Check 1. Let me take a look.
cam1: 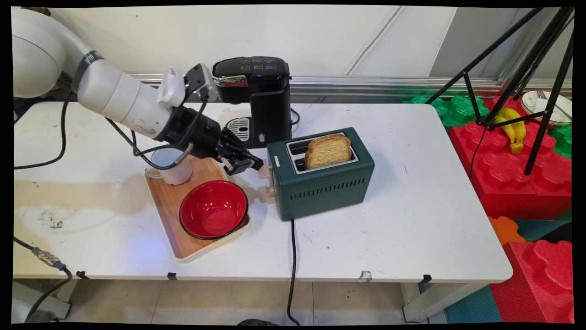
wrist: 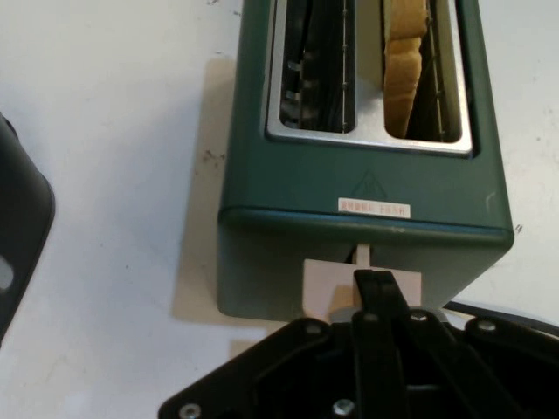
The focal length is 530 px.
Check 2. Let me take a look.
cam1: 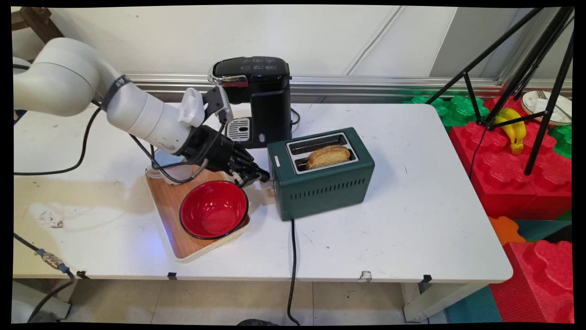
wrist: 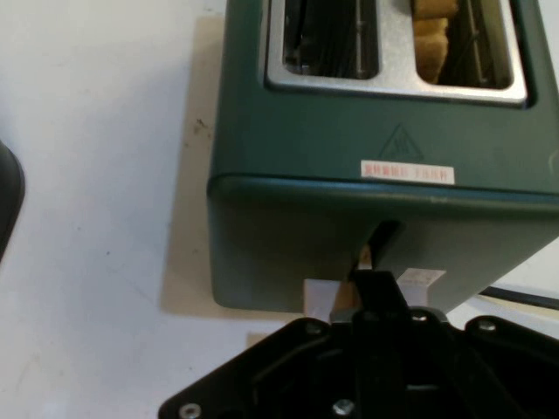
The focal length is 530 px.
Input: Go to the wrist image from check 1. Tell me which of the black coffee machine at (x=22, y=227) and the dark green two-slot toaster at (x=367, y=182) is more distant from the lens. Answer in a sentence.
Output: That's the black coffee machine.
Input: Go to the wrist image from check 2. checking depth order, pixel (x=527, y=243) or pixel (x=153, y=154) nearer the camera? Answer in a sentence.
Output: Pixel (x=527, y=243) is closer to the camera.
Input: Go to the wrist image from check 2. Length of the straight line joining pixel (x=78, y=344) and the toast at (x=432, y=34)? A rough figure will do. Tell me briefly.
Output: 9 inches
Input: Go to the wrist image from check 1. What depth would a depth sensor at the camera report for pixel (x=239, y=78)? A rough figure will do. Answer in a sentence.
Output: The camera is 10 inches from pixel (x=239, y=78).
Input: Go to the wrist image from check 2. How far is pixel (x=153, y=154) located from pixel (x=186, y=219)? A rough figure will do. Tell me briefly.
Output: Around 2 inches.
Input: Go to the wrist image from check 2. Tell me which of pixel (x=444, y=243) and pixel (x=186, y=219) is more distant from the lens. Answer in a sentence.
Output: Pixel (x=186, y=219) is the more distant one.
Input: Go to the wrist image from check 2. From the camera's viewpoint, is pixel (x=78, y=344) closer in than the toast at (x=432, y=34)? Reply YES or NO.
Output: NO
